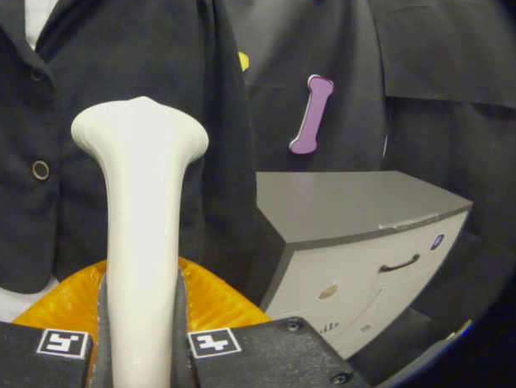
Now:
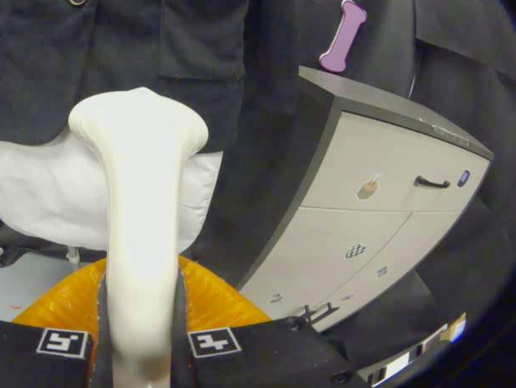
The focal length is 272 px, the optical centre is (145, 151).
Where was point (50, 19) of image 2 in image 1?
[18, 190]
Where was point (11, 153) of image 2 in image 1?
[1, 294]
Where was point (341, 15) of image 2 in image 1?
[308, 94]
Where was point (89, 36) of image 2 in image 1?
[56, 213]
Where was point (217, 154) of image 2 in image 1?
hidden
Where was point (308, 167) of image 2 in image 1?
[267, 293]
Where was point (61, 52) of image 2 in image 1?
[33, 222]
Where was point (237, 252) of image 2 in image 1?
hidden
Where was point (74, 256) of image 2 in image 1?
hidden
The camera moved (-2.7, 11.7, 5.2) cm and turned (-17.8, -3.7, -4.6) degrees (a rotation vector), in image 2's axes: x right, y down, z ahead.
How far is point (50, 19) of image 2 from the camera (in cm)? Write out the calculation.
Match in image 1: (18, 190)
Lens distortion: too large to triangulate
Depth by eye ≈ 26.0 cm
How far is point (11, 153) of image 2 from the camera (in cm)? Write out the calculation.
Match in image 1: (1, 294)
Lens distortion: too large to triangulate
Depth by eye ≈ 31.5 cm
